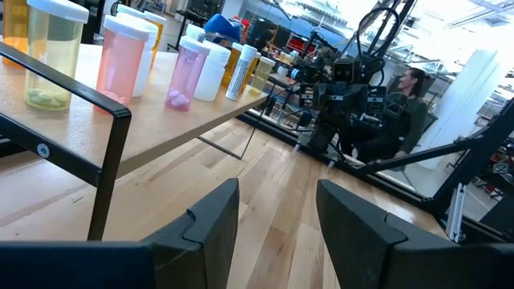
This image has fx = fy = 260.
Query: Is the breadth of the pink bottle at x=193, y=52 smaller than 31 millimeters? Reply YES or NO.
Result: YES
